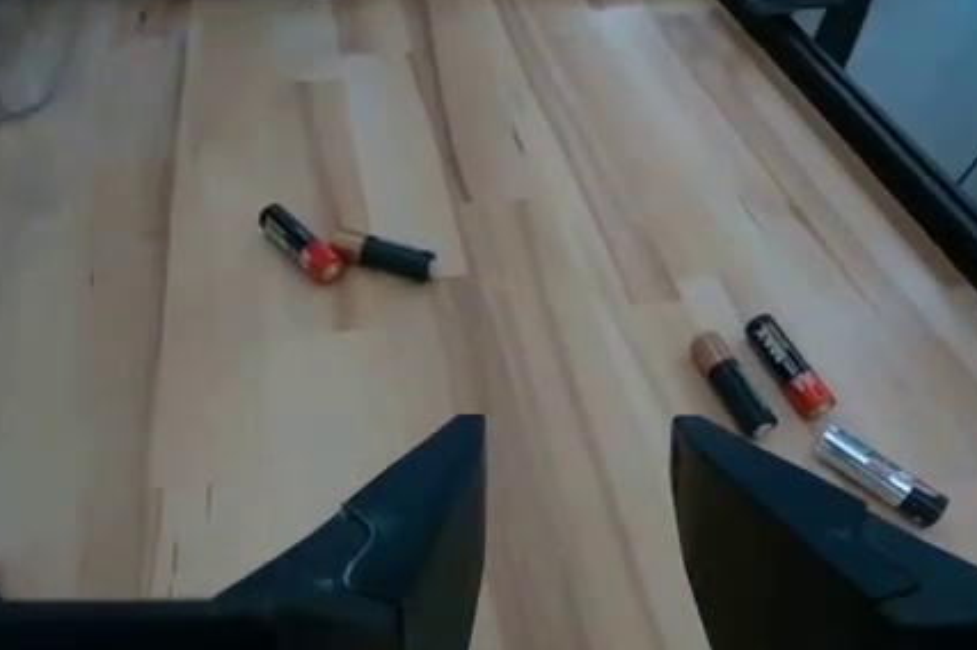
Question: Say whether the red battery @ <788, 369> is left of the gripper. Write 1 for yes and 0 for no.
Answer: 0

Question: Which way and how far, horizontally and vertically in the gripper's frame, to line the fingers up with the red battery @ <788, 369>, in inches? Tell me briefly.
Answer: You'd move 4.3 in right and 2.9 in down.

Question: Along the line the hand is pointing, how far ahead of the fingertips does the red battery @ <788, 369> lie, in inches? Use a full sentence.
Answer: The remaining forward travel before the fingers are even with the red battery @ <788, 369> is 7.4 in.

